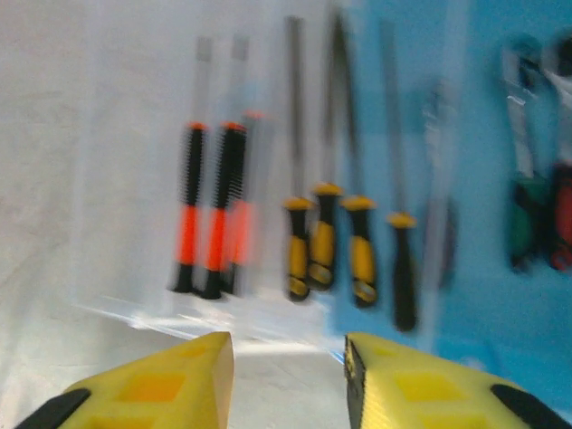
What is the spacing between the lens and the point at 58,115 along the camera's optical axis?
0.41 m

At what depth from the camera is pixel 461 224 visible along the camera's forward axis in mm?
250

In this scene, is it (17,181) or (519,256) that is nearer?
(519,256)

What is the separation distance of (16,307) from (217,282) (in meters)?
0.39

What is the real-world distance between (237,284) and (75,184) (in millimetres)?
310

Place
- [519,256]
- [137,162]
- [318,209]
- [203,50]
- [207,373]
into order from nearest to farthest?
[207,373]
[318,209]
[519,256]
[203,50]
[137,162]

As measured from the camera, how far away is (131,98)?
1.211 feet

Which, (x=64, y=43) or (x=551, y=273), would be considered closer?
(x=551, y=273)

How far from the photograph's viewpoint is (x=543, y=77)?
227 millimetres

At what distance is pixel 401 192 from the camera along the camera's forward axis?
267 mm

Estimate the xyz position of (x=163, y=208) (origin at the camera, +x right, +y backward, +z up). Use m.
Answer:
(-0.121, -0.349, 0.006)

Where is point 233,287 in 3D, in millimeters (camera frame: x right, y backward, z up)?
(-27, -183, -38)

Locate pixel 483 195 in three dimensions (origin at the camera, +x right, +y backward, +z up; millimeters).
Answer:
(136, -244, 13)

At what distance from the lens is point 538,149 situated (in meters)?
0.23

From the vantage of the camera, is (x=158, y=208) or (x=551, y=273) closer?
(x=551, y=273)

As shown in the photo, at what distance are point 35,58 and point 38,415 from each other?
50.9 centimetres

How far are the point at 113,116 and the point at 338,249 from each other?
0.31 m

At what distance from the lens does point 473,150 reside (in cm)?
24.8

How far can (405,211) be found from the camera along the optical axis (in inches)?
10.43

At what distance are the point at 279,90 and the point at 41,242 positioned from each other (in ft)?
1.10

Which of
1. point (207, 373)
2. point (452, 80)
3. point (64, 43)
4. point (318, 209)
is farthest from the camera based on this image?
point (64, 43)

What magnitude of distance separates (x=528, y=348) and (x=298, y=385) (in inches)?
6.67

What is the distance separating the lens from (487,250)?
24.3 cm
